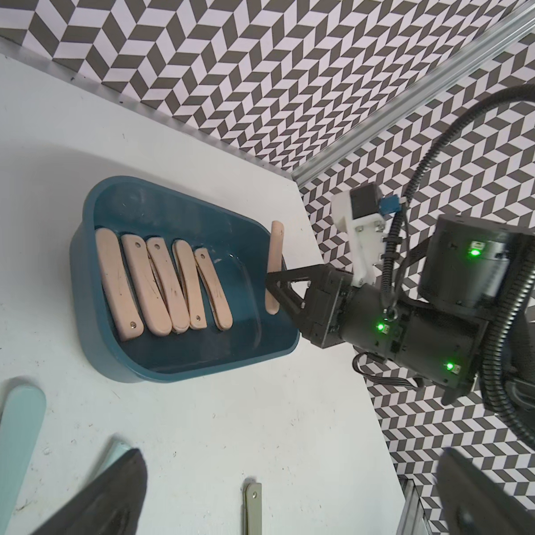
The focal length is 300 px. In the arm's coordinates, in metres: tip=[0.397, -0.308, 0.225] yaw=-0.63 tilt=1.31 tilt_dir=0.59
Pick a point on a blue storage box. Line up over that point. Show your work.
Blue storage box: pixel (129, 205)
Where the gripper would land: (37, 497)
Offset right in the image ≈ -0.033 m, after correcting for the viewing angle (in raw pixels, the point is right of the landing spot)
Offset up in the image ≈ 0.211 m
Image right, in the arm's axes = (cos(yaw), sin(yaw)) = (cos(-0.63), sin(-0.63)) = (0.808, -0.589)
Image up, in the arm's axes = (-sin(yaw), cos(yaw)) = (0.589, 0.808)
Move = offset right × image right + offset up × image up = -0.033 × (0.808, -0.589) + 0.211 × (0.589, 0.808) = (0.098, 0.190) m
New position = tip + move = (0.397, -0.308) + (0.098, 0.190) = (0.495, -0.118) m
Distance to move = √(0.098² + 0.190²) = 0.214 m
Already lined up (within 0.02 m)? 0.214 ≥ 0.02, so no
